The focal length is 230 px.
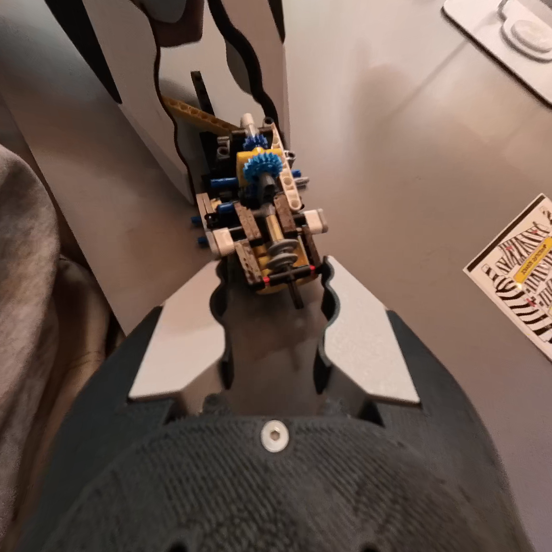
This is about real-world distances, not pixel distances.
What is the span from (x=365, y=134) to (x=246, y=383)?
0.240 m

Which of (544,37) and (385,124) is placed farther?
(544,37)

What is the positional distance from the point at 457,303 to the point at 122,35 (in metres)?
0.260

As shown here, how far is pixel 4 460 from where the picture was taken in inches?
4.44

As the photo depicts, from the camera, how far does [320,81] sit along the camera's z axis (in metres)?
0.237

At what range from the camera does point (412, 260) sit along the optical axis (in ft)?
0.608

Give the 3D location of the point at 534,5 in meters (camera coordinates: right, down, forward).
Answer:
(0.420, -0.440, 0.376)

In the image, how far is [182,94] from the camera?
0.202m

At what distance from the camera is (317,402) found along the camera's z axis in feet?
0.466

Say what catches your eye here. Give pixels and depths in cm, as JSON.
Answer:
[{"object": "white tray", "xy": [492, 38], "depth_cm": 31.3}, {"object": "assembly", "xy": [268, 215], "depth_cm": 13.0}]

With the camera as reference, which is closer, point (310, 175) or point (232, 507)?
point (232, 507)

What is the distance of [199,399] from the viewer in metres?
0.066

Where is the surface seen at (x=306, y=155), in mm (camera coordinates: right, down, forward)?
(27, -106, 203)

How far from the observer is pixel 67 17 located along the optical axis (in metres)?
0.099

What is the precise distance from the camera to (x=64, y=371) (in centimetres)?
14.5

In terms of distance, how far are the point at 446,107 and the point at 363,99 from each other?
100 mm

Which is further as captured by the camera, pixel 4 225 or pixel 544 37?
pixel 544 37

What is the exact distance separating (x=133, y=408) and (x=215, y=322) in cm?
3.3
